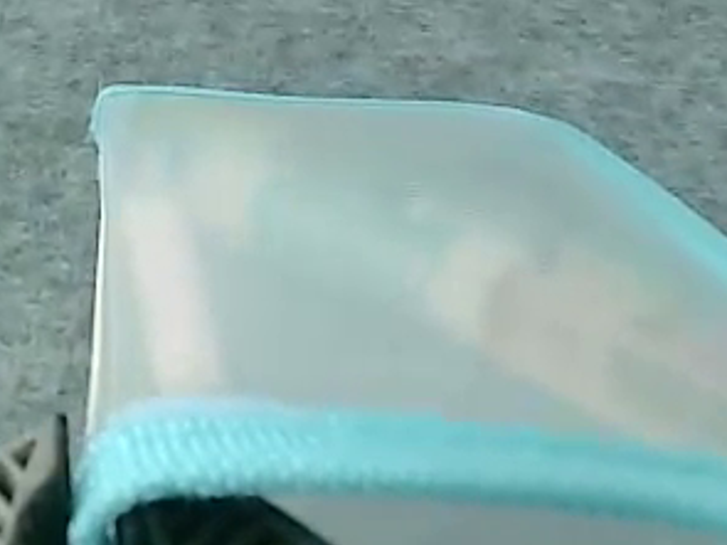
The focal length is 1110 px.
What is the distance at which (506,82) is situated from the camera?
33.6 cm

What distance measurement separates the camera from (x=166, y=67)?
332 millimetres

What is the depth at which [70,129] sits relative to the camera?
0.312m

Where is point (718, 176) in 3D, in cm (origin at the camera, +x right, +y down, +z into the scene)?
(9.3, -2.6, 31.5)

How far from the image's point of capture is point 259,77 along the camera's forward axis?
33.1cm

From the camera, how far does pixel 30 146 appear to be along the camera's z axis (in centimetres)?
30.6

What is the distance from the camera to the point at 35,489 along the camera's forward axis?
0.110 m

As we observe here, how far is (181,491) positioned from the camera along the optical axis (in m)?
0.109

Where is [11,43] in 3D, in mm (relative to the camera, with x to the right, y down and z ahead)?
(-109, -72, 336)

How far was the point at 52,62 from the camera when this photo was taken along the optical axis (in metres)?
0.331

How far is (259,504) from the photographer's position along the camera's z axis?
113 mm
